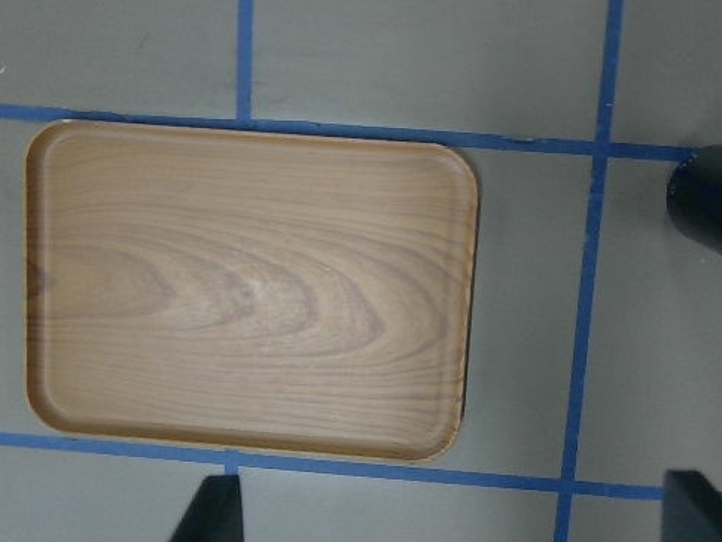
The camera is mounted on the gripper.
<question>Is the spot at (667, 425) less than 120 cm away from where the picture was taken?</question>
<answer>yes</answer>
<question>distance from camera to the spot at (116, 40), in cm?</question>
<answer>46.8 cm</answer>
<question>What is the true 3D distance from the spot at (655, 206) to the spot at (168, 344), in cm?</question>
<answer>35.2 cm</answer>
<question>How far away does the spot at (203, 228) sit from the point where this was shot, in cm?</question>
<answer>48.3 cm</answer>
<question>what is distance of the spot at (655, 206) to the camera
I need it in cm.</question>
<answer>45.5 cm</answer>
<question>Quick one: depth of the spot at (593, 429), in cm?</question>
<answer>48.6 cm</answer>
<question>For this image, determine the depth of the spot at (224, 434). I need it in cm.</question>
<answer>50.9 cm</answer>
